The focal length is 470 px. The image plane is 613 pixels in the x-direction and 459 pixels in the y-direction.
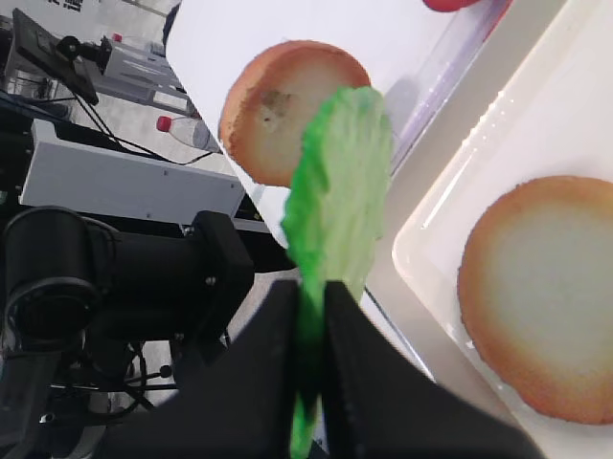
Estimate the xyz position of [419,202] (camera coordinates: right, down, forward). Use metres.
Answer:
(0.065, -0.007, 0.276)

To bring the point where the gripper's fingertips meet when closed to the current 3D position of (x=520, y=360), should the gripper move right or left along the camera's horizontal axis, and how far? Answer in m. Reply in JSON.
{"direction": "right", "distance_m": 0.091}

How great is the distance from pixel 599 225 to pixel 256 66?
0.593 feet

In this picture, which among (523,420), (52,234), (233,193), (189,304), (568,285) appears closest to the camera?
(568,285)

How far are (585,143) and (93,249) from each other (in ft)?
1.160

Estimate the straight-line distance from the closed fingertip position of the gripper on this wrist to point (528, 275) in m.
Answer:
0.126

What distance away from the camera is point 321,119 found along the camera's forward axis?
11.4 centimetres

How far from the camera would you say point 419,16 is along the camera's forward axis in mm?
302

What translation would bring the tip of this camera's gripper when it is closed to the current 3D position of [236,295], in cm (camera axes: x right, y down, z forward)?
(-6.6, 4.9, 30.3)

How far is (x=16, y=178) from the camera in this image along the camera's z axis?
0.839 metres

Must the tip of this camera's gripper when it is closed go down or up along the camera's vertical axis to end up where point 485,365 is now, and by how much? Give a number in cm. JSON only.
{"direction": "down", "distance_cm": 4.9}

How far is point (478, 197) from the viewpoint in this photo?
0.817ft

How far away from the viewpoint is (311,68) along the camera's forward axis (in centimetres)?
26.4

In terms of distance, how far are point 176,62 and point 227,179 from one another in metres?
0.447

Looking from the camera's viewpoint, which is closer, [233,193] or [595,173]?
[595,173]

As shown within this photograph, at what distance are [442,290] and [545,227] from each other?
71 mm

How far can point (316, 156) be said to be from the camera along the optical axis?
110mm

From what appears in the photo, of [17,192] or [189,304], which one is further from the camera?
[17,192]

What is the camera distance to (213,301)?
0.420 m

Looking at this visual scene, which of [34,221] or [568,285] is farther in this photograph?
[34,221]

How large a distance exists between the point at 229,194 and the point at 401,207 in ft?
2.700

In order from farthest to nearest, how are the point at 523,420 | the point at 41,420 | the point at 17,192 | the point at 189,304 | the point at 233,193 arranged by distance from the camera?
1. the point at 233,193
2. the point at 17,192
3. the point at 41,420
4. the point at 189,304
5. the point at 523,420

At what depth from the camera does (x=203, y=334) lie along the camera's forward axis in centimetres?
43.6

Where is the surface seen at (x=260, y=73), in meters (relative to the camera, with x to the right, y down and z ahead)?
(-0.027, -0.077, 0.253)

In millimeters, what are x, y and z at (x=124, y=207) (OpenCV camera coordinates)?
(-367, -14, 936)

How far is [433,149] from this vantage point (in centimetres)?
25.8
